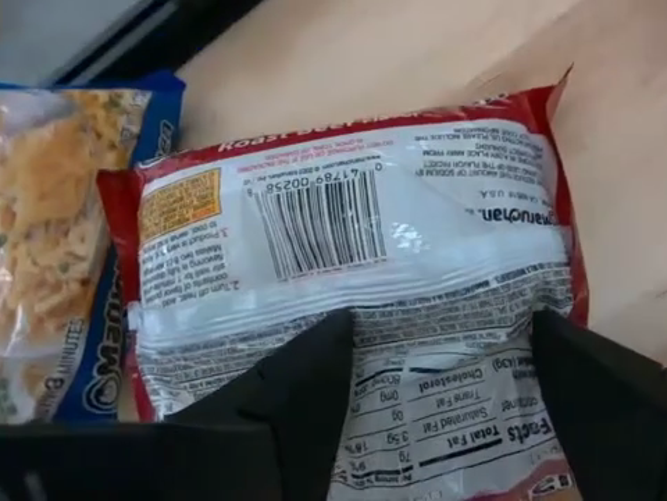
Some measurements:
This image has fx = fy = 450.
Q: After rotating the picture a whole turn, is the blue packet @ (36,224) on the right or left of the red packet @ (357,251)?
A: left
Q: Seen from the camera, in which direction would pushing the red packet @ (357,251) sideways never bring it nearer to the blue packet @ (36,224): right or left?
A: right
